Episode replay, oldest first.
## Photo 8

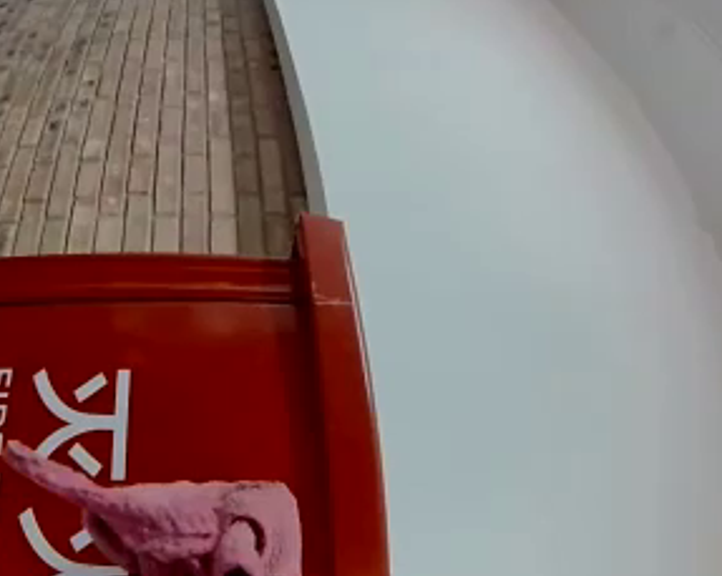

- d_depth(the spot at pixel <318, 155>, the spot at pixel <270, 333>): 61.3 cm.
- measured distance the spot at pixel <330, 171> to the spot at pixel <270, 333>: 64.6 cm.
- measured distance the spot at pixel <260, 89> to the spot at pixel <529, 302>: 85.7 cm.
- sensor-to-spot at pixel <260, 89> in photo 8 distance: 104.7 cm.
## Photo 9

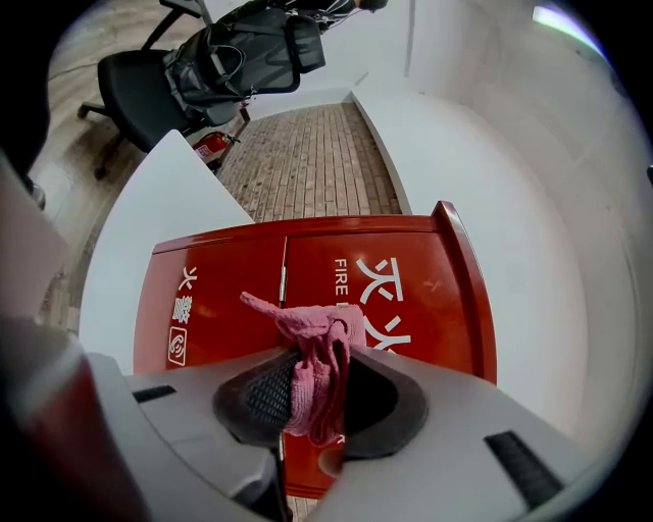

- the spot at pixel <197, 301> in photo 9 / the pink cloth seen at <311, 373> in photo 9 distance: 17.2 cm.
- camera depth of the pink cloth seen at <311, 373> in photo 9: 8.1 cm.
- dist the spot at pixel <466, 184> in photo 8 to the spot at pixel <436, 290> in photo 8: 31.1 cm.
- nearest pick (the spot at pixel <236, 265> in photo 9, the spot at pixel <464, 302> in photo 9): The spot at pixel <464, 302> in photo 9.
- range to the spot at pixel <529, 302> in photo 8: 80.6 cm.
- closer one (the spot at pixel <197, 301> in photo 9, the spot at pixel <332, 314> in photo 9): The spot at pixel <332, 314> in photo 9.
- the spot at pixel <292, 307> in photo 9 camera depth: 14.7 cm.
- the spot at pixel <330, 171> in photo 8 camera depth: 76.1 cm.
